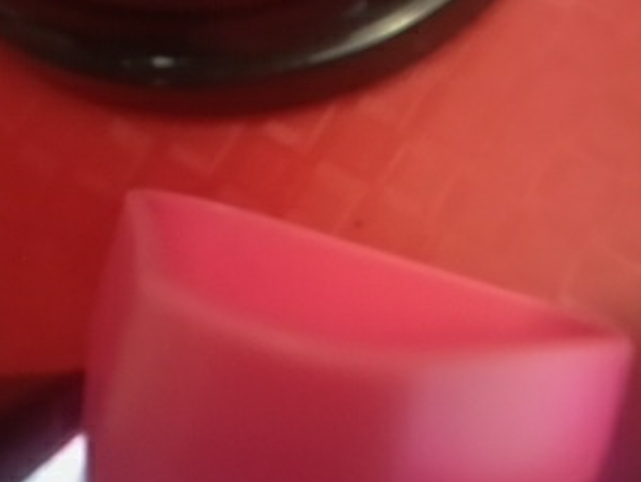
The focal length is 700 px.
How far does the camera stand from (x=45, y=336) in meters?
0.079

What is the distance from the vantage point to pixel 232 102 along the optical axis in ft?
0.250

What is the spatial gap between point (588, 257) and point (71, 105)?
0.062 metres

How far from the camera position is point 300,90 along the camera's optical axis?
0.248 feet

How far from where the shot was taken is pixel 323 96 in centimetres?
7.8

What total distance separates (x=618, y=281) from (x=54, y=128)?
2.60 inches

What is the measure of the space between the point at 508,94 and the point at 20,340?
60 mm

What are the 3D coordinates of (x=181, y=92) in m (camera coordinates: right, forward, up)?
(-0.015, 0.074, 0.015)

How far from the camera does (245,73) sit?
7.2 centimetres

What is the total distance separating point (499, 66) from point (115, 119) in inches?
1.77

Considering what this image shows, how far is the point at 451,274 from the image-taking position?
0.240ft

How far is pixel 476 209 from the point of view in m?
0.076

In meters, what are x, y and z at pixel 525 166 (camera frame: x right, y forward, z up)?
(0.023, 0.076, 0.008)

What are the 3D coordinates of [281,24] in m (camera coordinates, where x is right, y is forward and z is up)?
(-0.004, 0.068, 0.021)

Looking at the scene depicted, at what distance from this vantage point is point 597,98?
76mm

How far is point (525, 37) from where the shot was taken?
0.079m

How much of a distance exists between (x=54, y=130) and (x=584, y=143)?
6.1cm
